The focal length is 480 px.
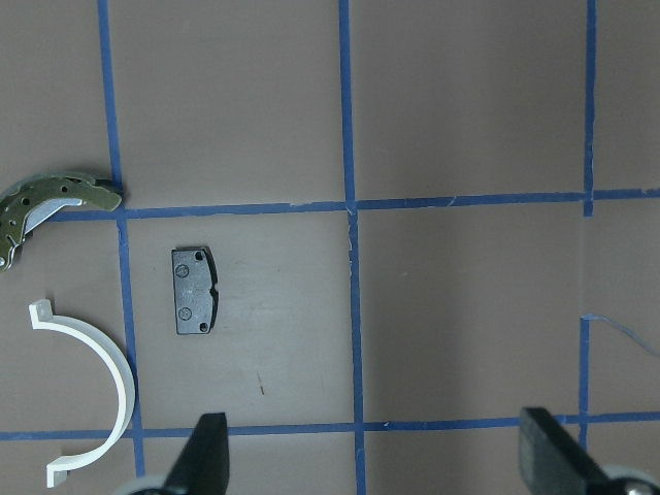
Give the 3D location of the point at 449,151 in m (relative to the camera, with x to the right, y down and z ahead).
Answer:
(0.118, -0.100, 0.485)

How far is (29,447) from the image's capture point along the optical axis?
1.721 feet

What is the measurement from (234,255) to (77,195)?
0.164 m

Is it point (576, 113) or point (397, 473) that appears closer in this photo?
point (576, 113)

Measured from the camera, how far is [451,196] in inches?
19.29

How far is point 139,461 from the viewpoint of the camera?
1.723ft

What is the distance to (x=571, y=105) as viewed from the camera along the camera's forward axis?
47.9 centimetres

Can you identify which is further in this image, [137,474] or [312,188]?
[137,474]

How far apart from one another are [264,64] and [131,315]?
0.967ft

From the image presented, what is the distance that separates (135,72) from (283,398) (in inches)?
14.56

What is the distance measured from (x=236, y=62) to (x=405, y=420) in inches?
16.23

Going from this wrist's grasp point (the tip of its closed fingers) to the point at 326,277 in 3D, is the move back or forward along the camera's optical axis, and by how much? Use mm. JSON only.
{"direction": "forward", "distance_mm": 340}

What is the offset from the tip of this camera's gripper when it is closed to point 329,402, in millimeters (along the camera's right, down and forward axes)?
(-16, 108, 355)

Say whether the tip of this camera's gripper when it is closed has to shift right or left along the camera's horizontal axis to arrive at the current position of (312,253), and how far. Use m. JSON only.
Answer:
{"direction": "left", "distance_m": 0.033}

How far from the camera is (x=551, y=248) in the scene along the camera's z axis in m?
0.494

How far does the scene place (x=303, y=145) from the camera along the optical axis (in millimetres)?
486

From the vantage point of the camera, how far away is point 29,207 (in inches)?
18.89

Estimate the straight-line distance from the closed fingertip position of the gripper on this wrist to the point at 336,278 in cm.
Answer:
34.1

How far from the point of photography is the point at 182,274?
1.616 ft

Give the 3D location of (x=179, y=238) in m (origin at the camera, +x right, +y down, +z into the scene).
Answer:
(-0.159, -0.011, 0.498)

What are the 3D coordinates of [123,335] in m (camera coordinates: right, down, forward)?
(-0.223, 0.092, 0.510)

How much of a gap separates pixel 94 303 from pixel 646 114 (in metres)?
0.600

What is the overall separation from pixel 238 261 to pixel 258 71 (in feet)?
0.634

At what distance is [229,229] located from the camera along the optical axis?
0.496 m

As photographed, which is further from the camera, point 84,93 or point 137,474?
point 137,474
